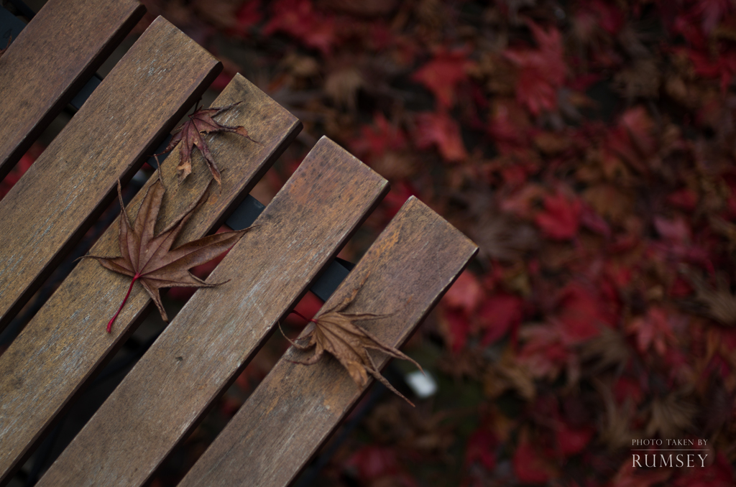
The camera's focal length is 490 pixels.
From the viewpoint of this photo, the small leaf fragment seen at [196, 141] is 213 millimetres away.
The spot at pixel [720, 22] is at a depth of 358 millimetres.
The leaf stem seen at [123, 303] has a depth from the camera of 209 millimetres.
The brown leaf on wood seen at [159, 253] and the small leaf fragment seen at [196, 141] sit about 52 millimetres from each other.
